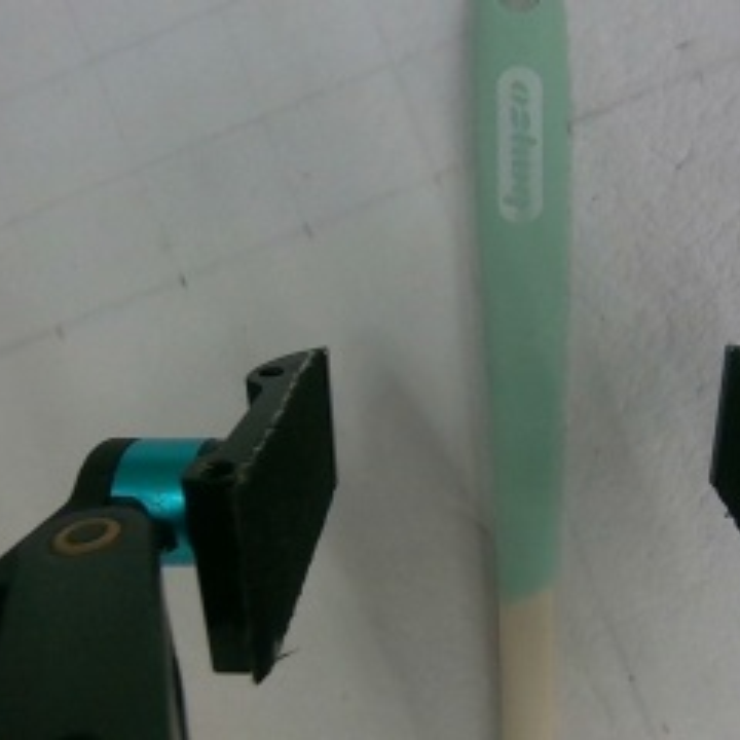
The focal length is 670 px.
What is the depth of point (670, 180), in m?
0.115
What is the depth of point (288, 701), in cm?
12.4
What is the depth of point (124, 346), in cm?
11.8
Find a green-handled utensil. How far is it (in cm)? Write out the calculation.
Position in the image: (522, 309)
Edges: (486, 370), (566, 368)
Span in the image = sqrt((566 - 486)^2 + (370 - 368)^2) = 80 px
Real span: about 1.4 cm
Depth = focal length * real span / span in the image = 670 * 1.4 / 80 = 11.7 cm
